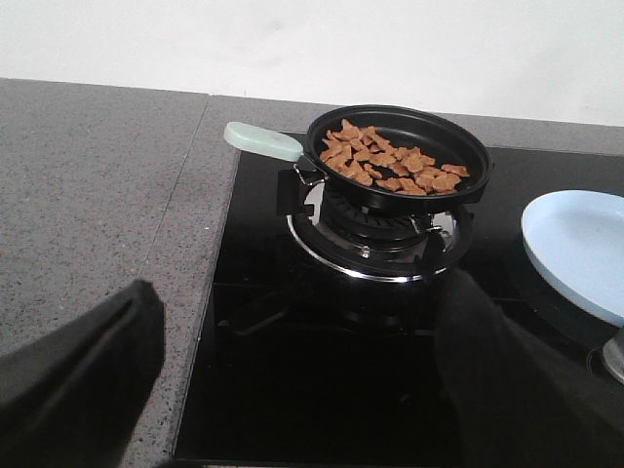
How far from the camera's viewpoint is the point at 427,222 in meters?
0.390

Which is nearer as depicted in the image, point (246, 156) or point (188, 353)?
point (188, 353)

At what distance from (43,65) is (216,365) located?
551 mm

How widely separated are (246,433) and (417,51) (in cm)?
54.2

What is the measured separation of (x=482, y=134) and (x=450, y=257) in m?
0.298

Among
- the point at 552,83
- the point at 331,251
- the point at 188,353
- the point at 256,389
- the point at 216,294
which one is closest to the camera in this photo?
the point at 256,389

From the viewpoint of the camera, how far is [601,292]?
421mm

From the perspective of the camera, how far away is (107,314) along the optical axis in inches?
3.47

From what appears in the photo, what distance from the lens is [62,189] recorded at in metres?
0.492

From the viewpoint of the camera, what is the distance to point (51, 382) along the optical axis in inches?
2.77

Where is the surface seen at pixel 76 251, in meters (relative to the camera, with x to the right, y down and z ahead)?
(-0.208, 0.034, 0.424)

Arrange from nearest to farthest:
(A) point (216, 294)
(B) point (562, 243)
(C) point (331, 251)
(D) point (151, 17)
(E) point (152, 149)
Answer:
(A) point (216, 294) → (C) point (331, 251) → (B) point (562, 243) → (E) point (152, 149) → (D) point (151, 17)

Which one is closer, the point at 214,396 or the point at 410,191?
the point at 214,396

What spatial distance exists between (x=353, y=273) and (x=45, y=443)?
352 millimetres

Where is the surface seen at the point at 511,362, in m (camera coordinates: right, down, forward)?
(0.036, 0.027, 0.086)

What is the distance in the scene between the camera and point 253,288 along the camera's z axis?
1.316ft

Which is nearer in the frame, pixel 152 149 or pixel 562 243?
pixel 562 243

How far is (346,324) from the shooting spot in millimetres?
378

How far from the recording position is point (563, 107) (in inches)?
28.29

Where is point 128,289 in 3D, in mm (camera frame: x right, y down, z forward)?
(-38, 16, 98)

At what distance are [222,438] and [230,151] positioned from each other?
355 mm

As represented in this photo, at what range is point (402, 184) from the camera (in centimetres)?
41.2

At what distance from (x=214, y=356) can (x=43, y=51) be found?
1.775 ft
